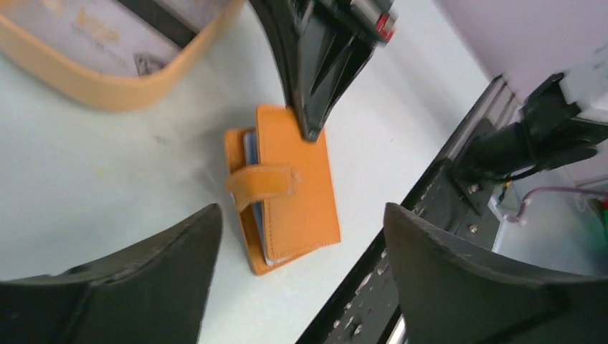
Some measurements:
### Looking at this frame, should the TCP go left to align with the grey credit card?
yes

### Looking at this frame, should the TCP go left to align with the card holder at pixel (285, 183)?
yes

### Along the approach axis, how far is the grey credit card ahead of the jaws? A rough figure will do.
7 centimeters along the approach axis.

